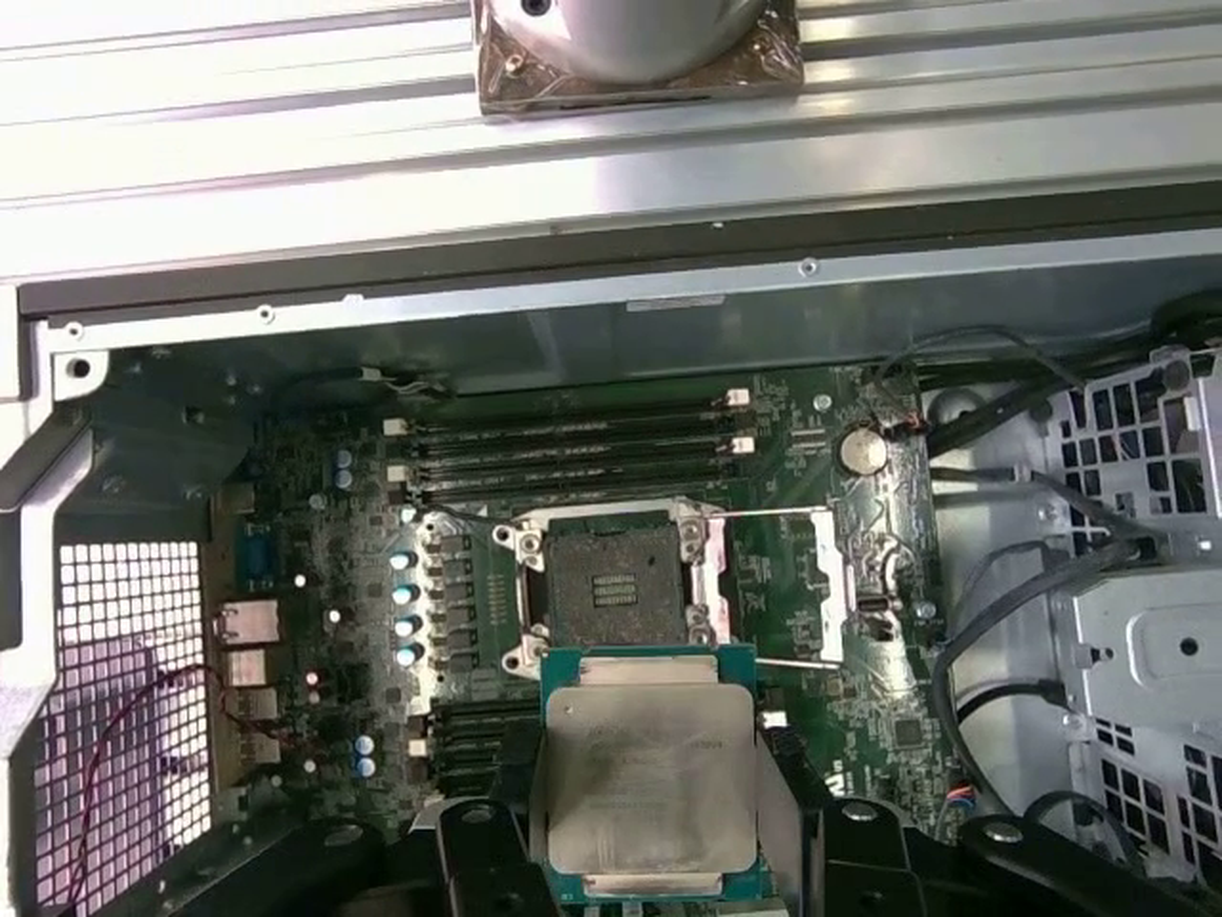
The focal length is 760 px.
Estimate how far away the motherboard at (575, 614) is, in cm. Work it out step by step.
Real span ≈ 30.1 cm
Edge pixels: (221, 634), (938, 594)
Span in pixels = sqrt((938 - 221)^2 + (634 - 594)^2) = 718 px
Distance from the camera = focal length * real span / span in pixels = 760 * 30.1 / 718 = 31.9 cm
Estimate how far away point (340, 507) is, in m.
0.337
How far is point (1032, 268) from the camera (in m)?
0.190
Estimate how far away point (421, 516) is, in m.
0.334
